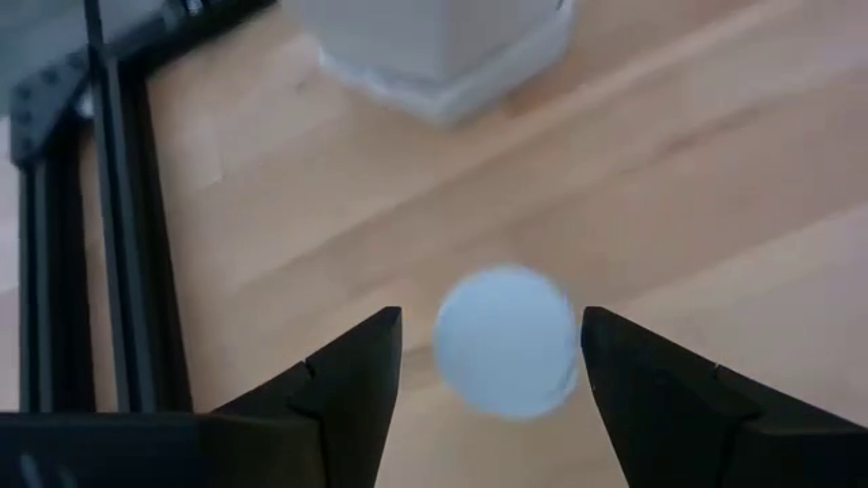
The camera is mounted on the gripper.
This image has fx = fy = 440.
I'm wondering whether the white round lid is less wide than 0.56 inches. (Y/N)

N

